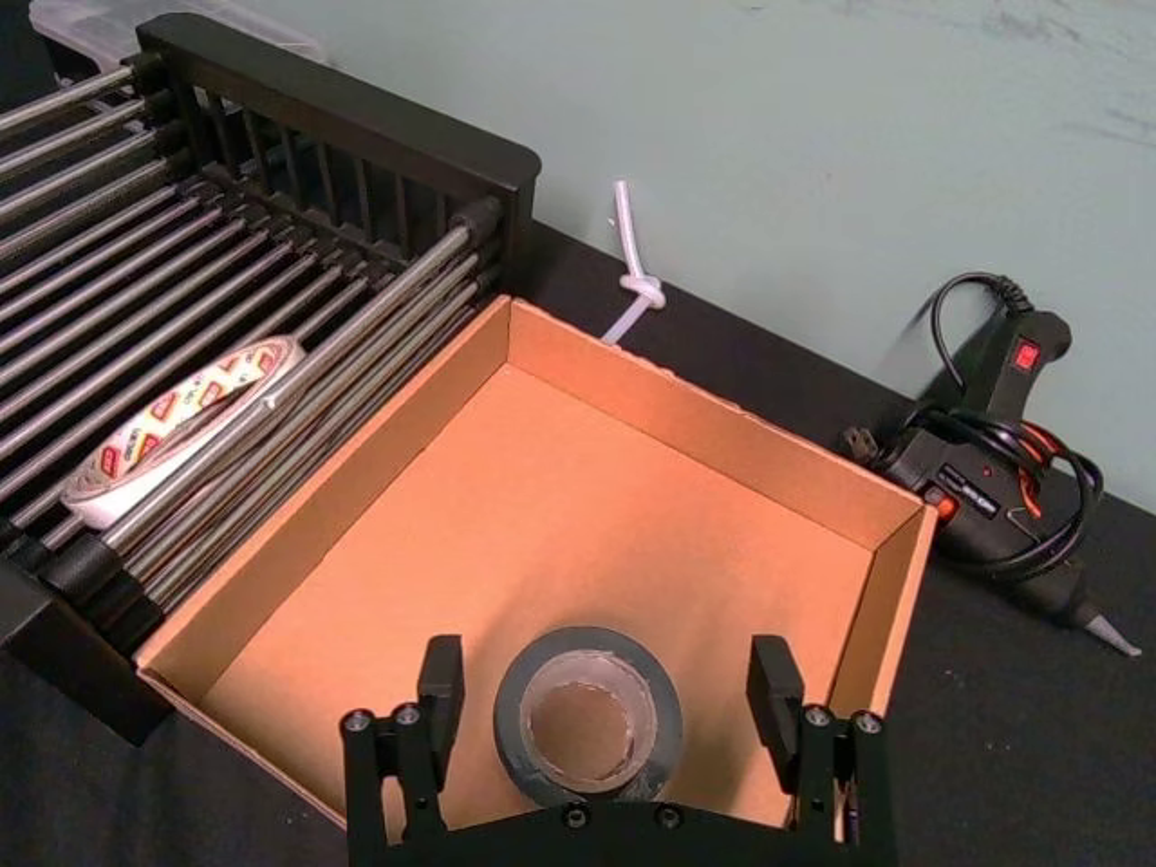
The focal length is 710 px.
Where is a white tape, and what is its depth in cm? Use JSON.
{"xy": [223, 389], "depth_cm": 28.7}
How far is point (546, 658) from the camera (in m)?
0.23
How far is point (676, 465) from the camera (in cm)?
31.9
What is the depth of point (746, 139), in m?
0.33
